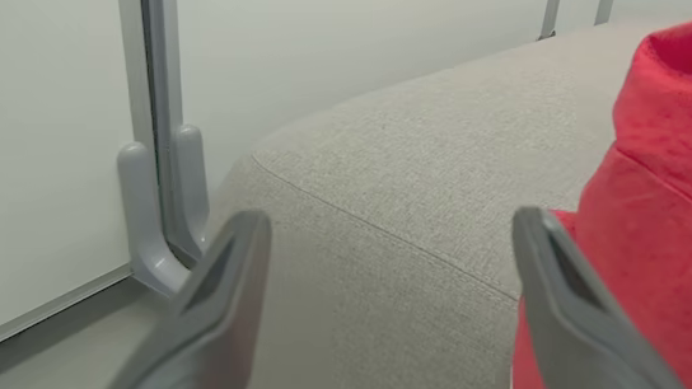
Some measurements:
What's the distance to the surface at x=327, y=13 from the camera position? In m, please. 0.941
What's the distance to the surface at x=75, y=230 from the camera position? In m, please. 0.766
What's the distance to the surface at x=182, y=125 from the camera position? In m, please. 0.830
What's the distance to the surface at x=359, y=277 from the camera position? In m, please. 0.451
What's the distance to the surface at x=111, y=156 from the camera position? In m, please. 0.768
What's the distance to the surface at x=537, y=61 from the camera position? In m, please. 0.742
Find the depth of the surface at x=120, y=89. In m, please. 0.742
